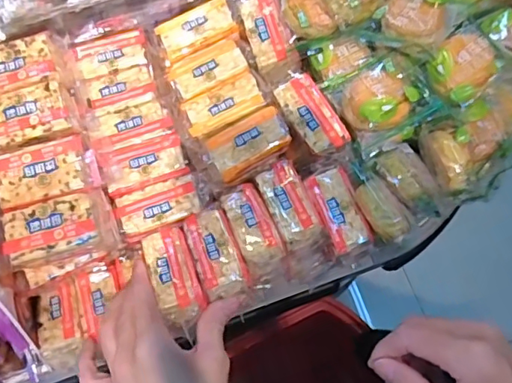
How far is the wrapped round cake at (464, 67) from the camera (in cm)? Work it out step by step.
Edge pixels: (487, 39), (437, 93)
Real span ~ 6.1 cm
Span in pixels = sqrt((487 - 437)**2 + (93 - 39)**2) = 74 px
Focal length ~ 520 px
Distance = focal length * real span / span in pixels = 520 * 6.1 / 74 = 42.9 cm
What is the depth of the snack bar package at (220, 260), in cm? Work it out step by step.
Edge pixels: (201, 212), (232, 295)
Real span ~ 7.3 cm
Span in pixels = sqrt((232 - 201)**2 + (295 - 212)**2) = 89 px
Distance = focal length * real span / span in pixels = 520 * 7.3 / 89 = 42.7 cm
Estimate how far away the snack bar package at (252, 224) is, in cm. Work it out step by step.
Edge pixels: (237, 186), (274, 271)
Real span ~ 7.9 cm
Span in pixels = sqrt((274 - 237)**2 + (271 - 186)**2) = 93 px
Distance = focal length * real span / span in pixels = 520 * 7.9 / 93 = 44.2 cm
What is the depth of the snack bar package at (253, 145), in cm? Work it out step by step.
Edge pixels: (215, 165), (283, 119)
Real span ~ 7.2 cm
Span in pixels = sqrt((283 - 215)**2 + (165 - 119)**2) = 82 px
Distance = focal length * real span / span in pixels = 520 * 7.2 / 82 = 45.7 cm
